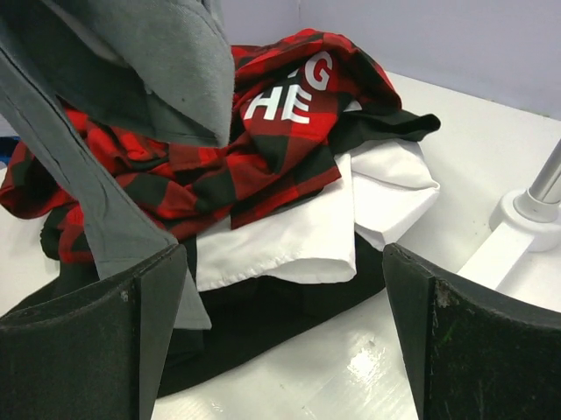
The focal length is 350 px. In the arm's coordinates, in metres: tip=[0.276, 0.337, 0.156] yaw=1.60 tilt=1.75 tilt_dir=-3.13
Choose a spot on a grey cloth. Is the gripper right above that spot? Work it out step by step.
Grey cloth: at (145, 66)
Where the gripper would land: (308, 388)
Gap right in the picture ≈ -0.040 m
Gap up in the picture ≈ 0.024 m
Picture right, in the arm's axes = (cos(yaw), sin(yaw)) = (cos(1.60), sin(1.60)) = (-0.029, 1.000)
Picture up, in the arm's axes = (-sin(yaw), cos(yaw)) = (-1.000, -0.029)
Move = gap right * picture right + gap up * picture up = -0.040 * (-0.029, 1.000) + 0.024 * (-1.000, -0.029) = (-0.023, -0.041) m
New position = tip + move = (0.276, 0.337) + (-0.023, -0.041) = (0.253, 0.296) m
Length of the move = sqrt((-0.023)^2 + (-0.041)^2) = 0.047 m
Lined up (within 0.02 m)? 0.047 >= 0.02, so no
